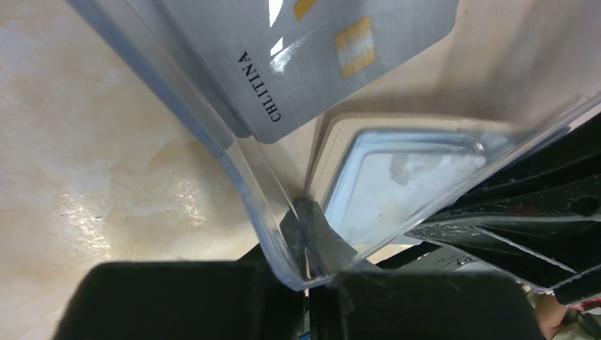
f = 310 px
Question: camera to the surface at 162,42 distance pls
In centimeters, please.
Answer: 7.5 centimeters

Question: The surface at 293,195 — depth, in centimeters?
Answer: 14.0 centimeters

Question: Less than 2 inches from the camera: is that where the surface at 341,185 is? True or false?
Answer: False

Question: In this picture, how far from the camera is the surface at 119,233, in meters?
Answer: 0.110 meters

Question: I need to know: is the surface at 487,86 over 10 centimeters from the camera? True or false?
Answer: True

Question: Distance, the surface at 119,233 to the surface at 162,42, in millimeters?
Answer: 72 millimeters

